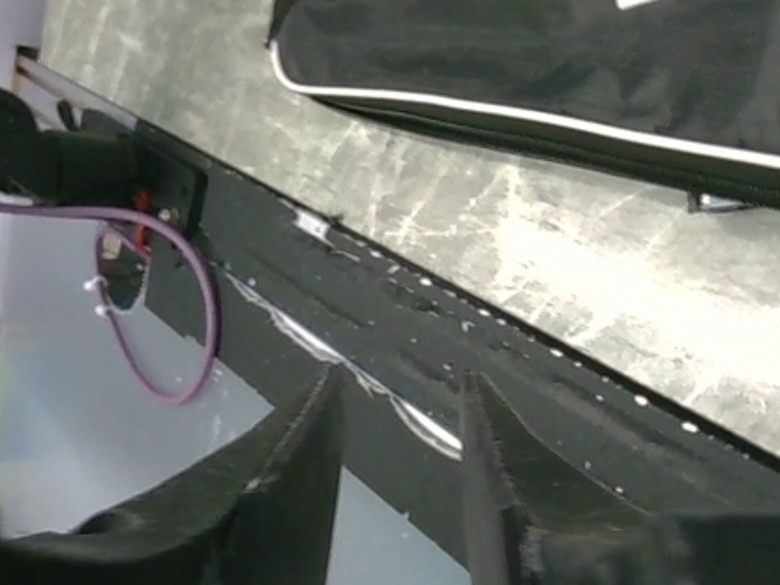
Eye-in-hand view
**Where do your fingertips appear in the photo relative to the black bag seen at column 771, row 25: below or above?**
In the photo, the fingertips are below the black bag seen at column 771, row 25.

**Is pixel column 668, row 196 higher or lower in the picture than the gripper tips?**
Pixel column 668, row 196 is higher in the picture.

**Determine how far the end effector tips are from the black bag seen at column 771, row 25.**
15 centimeters in a straight line.

